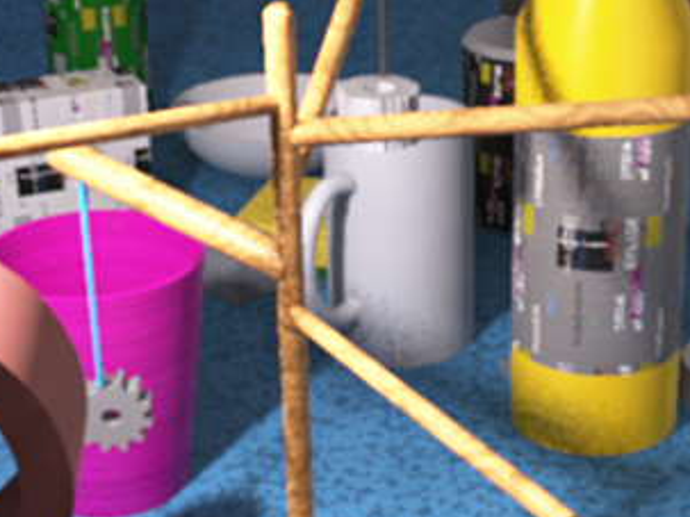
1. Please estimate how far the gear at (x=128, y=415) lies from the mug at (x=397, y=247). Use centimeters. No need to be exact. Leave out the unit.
22
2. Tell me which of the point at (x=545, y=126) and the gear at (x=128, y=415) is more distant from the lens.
gear at (x=128, y=415)
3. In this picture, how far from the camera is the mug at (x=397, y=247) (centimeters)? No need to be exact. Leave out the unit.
85
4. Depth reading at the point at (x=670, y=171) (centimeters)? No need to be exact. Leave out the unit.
74
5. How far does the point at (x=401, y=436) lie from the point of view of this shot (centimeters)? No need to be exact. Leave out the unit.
81
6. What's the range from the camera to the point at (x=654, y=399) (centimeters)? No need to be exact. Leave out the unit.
79
